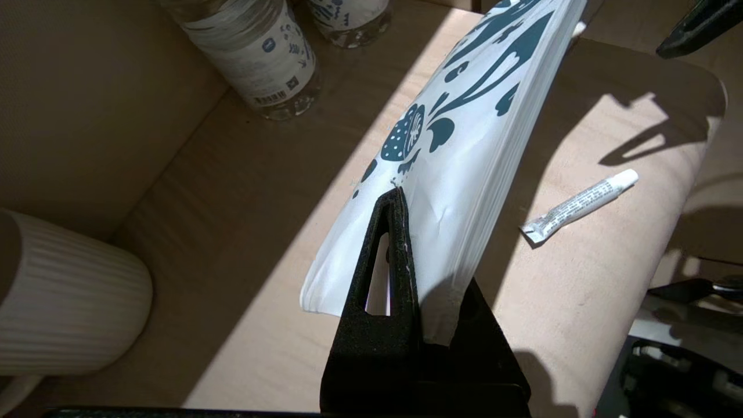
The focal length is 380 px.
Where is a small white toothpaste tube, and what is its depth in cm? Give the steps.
Position in the image: (607, 189)
Opposite edges: (526, 236), (637, 174)
Size in pixels = sqrt((637 - 526)**2 + (236 - 174)**2) = 127 px
Actual size ~ 7.5 cm
Depth = focal length * actual size / size in pixels = 380 * 7.5 / 127 = 22.4 cm
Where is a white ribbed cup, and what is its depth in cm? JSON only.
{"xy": [76, 283], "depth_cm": 22.5}
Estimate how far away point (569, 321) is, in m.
0.210
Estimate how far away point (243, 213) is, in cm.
29.1
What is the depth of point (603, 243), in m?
0.220
